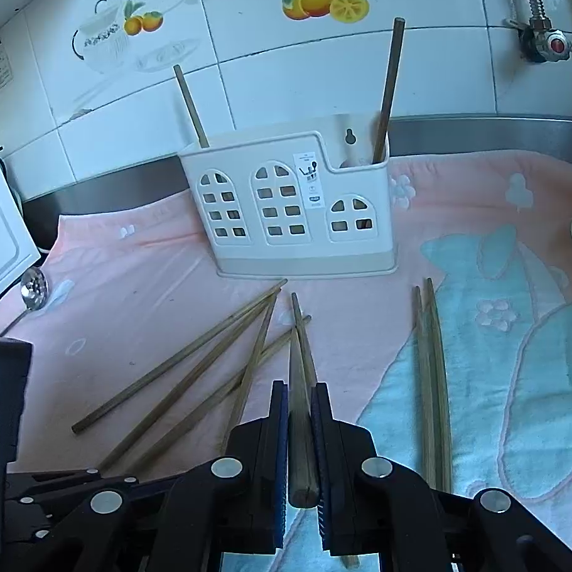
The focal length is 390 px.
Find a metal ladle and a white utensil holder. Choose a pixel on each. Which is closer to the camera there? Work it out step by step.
Metal ladle: pixel (35, 291), depth ≈ 46.5 cm
White utensil holder: pixel (279, 205), depth ≈ 34.0 cm
Depths: 34.0 < 46.5
Closer: white utensil holder
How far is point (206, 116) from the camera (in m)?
0.469
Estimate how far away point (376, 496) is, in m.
0.071
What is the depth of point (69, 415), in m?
0.282
